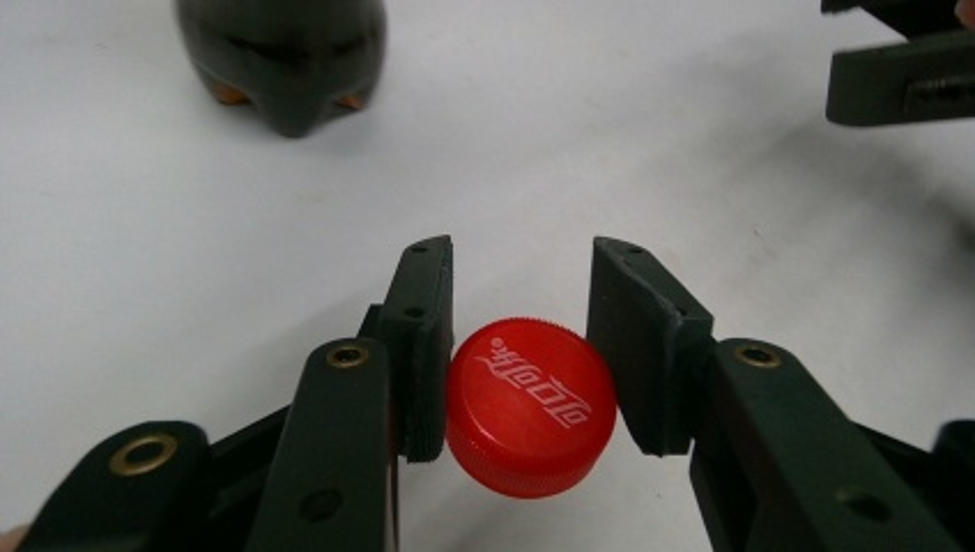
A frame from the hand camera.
Judging by the image, how wide do you think the red bottle cap is? Reply in plain English.
Answer: About 3.0 cm, judging by the image.
If I'm looking through this camera, how far away is the red bottle cap? Reply in plain English.
Answer: It's about 8.6 cm away.
